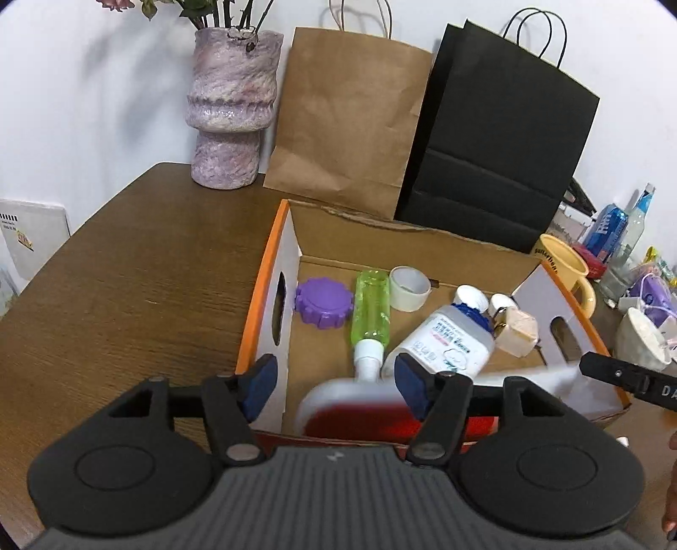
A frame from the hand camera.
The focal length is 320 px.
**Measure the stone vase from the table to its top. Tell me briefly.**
The stone vase stands 22.4 centimeters high.

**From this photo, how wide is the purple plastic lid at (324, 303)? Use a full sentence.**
The real width of the purple plastic lid at (324, 303) is roughly 5.0 centimeters.

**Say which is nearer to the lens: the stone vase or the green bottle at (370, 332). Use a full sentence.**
Between the stone vase and the green bottle at (370, 332), the one closer to the camera is the green bottle.

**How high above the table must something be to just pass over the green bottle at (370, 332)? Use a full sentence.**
Measured up from the table, the highest point of the green bottle at (370, 332) is at 2.9 centimeters.

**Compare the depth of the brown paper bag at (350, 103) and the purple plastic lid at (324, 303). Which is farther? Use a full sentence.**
Given the brown paper bag at (350, 103) and the purple plastic lid at (324, 303), the farther one from the lens is the brown paper bag.

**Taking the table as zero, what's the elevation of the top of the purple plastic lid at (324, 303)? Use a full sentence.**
Measured up from the table, the highest point of the purple plastic lid at (324, 303) is at 2.0 centimeters.

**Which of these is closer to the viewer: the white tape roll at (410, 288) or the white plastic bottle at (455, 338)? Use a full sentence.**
Between the white plastic bottle at (455, 338) and the white tape roll at (410, 288), the nearer to the camera turns out to be the white plastic bottle.

